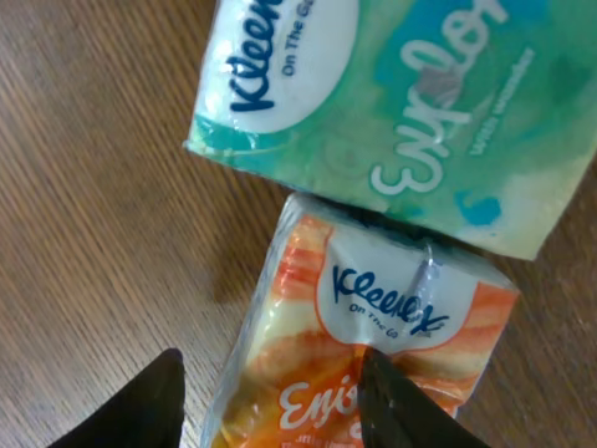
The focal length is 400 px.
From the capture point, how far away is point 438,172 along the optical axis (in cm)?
7.6

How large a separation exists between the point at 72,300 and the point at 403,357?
0.087 meters

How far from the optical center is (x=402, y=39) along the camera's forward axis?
0.068m

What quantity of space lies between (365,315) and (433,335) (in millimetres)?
15

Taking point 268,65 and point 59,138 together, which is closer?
point 268,65

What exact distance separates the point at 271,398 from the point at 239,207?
0.151 ft

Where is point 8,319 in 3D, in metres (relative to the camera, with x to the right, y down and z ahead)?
(-0.082, 0.027, 0.108)

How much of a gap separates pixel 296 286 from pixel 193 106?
5.1cm

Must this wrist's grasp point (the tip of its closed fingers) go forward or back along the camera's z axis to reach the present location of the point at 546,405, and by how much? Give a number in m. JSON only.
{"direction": "forward", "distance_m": 0.022}

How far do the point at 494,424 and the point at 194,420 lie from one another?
0.086m

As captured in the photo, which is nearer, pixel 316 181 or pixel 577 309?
pixel 316 181

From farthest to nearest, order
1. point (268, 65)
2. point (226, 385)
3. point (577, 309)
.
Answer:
1. point (577, 309)
2. point (226, 385)
3. point (268, 65)

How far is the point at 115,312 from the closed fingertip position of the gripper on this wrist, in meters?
0.047

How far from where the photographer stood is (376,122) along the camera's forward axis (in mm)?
73

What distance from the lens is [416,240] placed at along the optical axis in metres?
0.086

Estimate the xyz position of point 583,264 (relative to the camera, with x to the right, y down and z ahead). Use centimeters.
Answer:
(7.3, 1.0, 10.8)

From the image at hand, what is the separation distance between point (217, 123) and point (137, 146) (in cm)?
3.5

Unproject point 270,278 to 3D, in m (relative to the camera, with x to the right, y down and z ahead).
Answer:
(-0.006, 0.011, 0.085)

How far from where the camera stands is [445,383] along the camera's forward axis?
8.8 centimetres

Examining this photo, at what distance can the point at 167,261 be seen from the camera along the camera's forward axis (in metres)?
0.105

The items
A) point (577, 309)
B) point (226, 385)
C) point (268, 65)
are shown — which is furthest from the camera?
point (577, 309)

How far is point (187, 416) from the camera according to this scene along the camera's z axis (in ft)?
0.380

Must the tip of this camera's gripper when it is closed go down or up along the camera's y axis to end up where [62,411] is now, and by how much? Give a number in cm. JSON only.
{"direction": "down", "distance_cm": 2.1}

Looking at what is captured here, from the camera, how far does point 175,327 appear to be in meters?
0.110

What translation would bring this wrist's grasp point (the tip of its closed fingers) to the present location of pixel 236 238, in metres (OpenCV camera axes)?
(-0.009, -0.031, 0.010)

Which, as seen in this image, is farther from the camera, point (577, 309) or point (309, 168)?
point (577, 309)

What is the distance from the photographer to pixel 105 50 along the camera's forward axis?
0.094 meters
